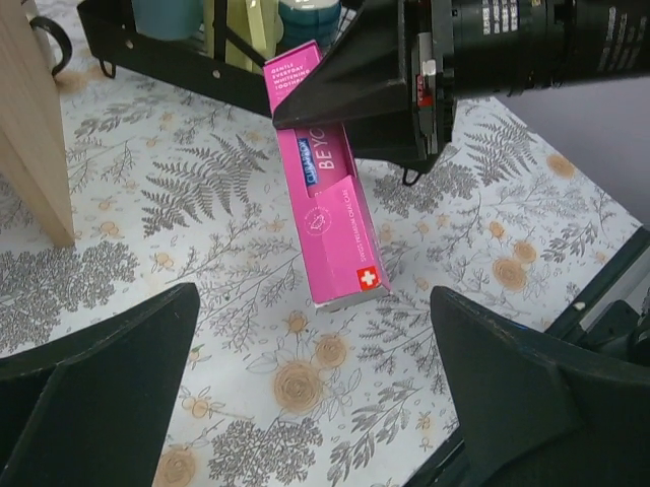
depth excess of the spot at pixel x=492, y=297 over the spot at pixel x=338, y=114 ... 18.6 centimetres
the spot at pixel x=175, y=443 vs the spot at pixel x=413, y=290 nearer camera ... the spot at pixel x=175, y=443
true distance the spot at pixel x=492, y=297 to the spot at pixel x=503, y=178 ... 17.7 centimetres
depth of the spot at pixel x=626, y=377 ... 6.4 centimetres
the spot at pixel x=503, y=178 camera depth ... 50.1 centimetres
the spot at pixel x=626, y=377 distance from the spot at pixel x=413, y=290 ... 33.2 centimetres
